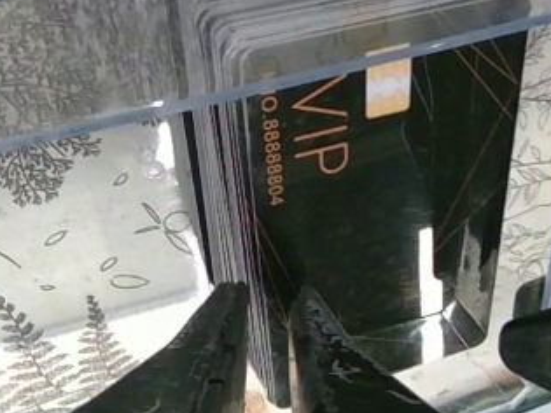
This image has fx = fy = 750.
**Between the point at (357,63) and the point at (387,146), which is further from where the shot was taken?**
The point at (387,146).

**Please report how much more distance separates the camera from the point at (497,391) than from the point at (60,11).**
About 4.9 inches.

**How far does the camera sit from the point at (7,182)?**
About 6.6 inches.

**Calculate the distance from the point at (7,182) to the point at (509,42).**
About 4.3 inches.

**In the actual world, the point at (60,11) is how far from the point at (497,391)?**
About 8.0 inches.

